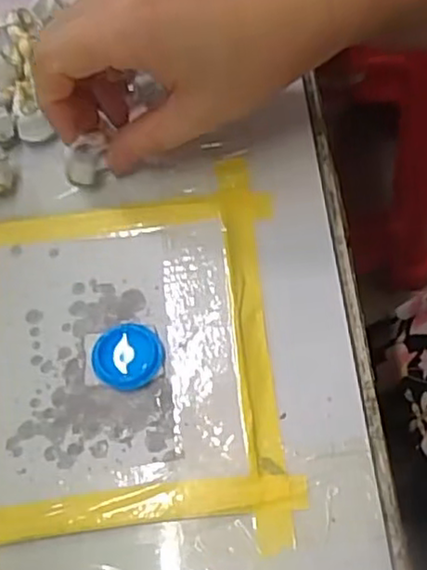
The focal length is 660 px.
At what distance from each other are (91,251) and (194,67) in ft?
0.298

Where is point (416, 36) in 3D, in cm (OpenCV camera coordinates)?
(9.8, -11.6, 33.7)

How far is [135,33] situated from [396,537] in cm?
22.2

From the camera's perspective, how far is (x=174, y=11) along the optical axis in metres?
0.280

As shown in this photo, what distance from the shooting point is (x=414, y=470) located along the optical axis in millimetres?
417

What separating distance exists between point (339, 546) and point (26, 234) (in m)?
0.200

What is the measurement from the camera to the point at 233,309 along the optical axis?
0.968 feet

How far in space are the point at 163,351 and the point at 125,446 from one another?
4.4 cm

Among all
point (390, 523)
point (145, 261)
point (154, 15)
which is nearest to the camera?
point (390, 523)

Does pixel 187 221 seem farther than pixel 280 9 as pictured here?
Yes

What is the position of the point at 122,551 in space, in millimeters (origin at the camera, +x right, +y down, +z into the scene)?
(-36, 105, 251)

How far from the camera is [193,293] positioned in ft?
0.982

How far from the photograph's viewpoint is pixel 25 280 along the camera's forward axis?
12.33 inches

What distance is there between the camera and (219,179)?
1.084ft

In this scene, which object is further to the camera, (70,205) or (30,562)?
(70,205)

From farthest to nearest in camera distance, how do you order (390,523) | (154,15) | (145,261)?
(145,261) → (154,15) → (390,523)

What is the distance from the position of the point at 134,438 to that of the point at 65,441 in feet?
0.094

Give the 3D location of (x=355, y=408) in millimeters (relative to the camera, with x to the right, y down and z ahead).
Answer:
(59, 51, 267)

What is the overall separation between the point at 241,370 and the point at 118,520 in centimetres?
8.0

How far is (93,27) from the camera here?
0.279 metres

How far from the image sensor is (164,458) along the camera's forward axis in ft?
0.871

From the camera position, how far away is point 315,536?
245mm
